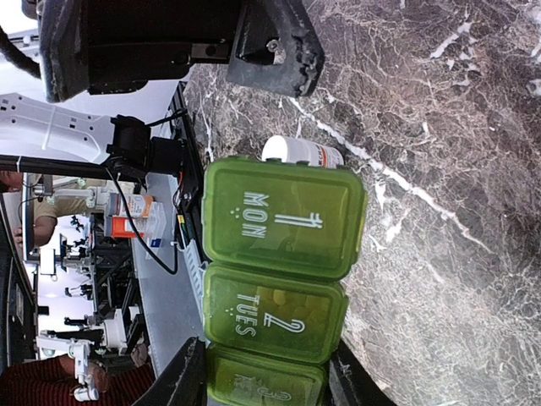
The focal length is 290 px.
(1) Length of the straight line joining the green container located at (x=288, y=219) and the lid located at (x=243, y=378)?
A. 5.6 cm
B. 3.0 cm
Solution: A. 5.6 cm
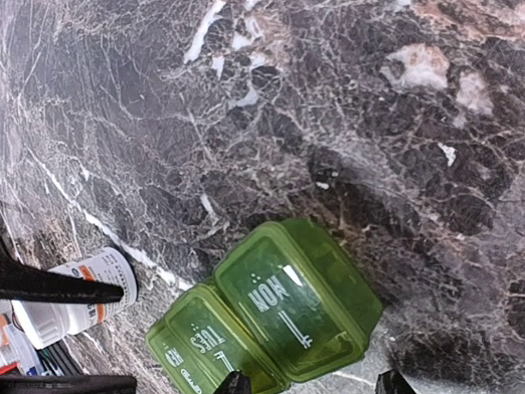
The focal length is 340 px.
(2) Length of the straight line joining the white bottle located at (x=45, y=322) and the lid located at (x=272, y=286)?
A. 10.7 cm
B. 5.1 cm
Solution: A. 10.7 cm
